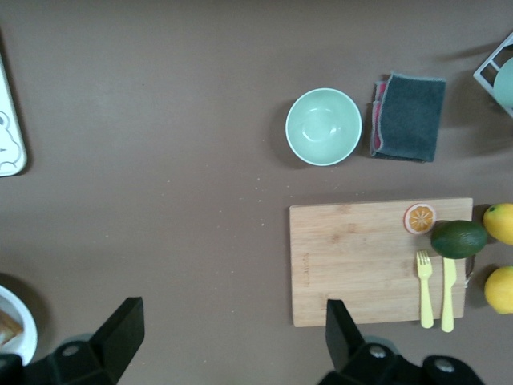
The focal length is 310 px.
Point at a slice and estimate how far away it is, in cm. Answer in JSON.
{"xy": [421, 216], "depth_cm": 55.0}
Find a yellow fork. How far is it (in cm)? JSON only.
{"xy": [425, 269], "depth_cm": 56.1}
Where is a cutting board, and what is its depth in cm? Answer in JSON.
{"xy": [353, 250], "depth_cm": 56.3}
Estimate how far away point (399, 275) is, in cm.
57.3
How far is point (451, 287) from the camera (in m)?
0.58
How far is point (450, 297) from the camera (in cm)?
58.0
